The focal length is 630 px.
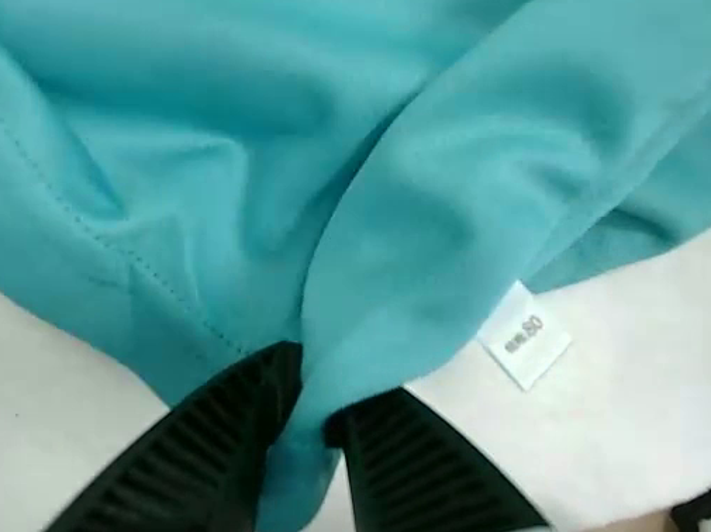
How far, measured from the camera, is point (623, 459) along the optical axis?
0.171 m

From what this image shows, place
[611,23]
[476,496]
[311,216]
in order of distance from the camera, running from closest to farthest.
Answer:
[476,496] < [611,23] < [311,216]

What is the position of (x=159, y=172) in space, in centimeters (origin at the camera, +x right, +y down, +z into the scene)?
(-4.2, -2.0, 13.5)

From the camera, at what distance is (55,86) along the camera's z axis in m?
0.131

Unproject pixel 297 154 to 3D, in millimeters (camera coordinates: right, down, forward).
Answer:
(-12, -24, 136)

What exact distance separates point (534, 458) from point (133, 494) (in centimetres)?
11.6

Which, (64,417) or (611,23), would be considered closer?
(611,23)

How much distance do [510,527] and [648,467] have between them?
0.108 m

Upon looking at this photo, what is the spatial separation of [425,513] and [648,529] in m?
0.130

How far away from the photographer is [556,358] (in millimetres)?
159

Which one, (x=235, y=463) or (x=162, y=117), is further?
(x=162, y=117)

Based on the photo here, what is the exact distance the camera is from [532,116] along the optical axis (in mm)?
120

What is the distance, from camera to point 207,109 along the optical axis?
13.3cm

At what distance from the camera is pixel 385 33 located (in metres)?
0.128

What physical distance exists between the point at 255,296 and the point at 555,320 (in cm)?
7.2

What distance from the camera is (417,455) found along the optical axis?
98mm

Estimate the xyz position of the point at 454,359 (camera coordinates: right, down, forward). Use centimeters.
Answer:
(2.5, 2.3, 15.9)

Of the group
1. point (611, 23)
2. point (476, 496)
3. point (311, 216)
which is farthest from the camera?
point (311, 216)

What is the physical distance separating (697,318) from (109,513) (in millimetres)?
136

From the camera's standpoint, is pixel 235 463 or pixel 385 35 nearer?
pixel 235 463

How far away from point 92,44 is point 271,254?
0.055 metres

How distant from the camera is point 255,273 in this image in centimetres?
13.9

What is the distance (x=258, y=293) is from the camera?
139 mm
